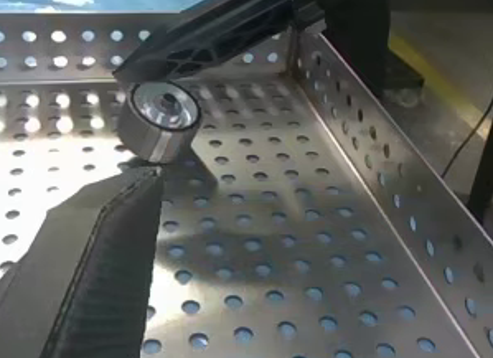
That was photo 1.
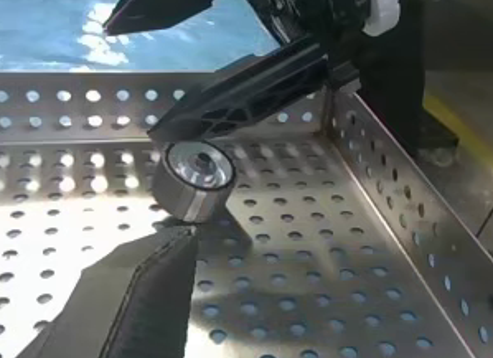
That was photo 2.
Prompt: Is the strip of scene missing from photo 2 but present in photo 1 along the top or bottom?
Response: bottom

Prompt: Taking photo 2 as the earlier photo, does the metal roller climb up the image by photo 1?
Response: yes

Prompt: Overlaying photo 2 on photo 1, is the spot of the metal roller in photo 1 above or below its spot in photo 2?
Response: above

